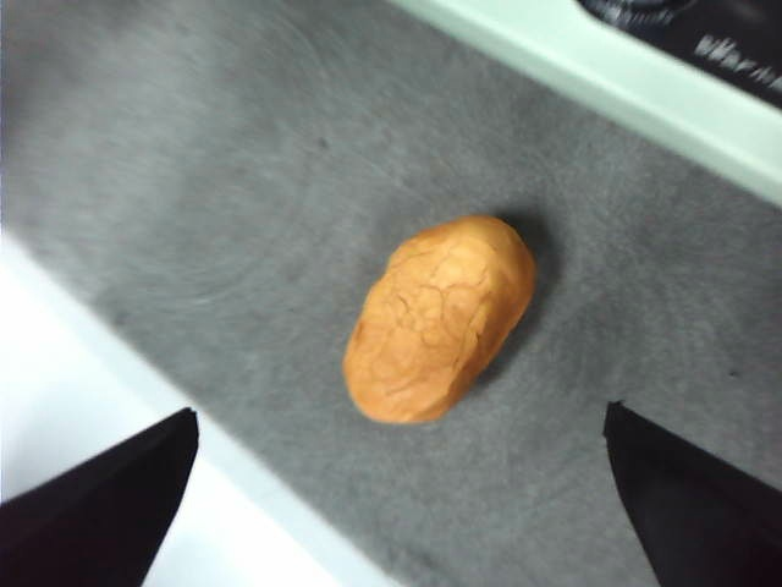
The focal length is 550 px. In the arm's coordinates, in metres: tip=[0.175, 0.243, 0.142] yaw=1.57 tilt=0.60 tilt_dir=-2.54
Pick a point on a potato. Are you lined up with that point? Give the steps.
Potato: pixel (455, 287)
Going straight down, the gripper lands at: (502, 393)
Offset right in the picture ≈ -0.008 m
Offset up in the picture ≈ 0.040 m
Picture right, in the arm's axes = (cos(yaw), sin(yaw)) = (cos(1.57), sin(1.57)) = (0.001, 1.000)
Picture up, in the arm's axes = (-sin(yaw), cos(yaw)) = (-1.000, 0.001)
Move = offset right × picture right + offset up × picture up = -0.008 × (0.001, 1.000) + 0.040 × (-1.000, 0.001) = (-0.040, -0.008) m
Goal = tip + move = (0.175, 0.243) + (-0.040, -0.008) = (0.135, 0.235) m
Distance to move = √((-0.040)² + (-0.008)²) = 0.041 m
Lined up (within 0.02 m)? 0.041 ≥ 0.02, so no
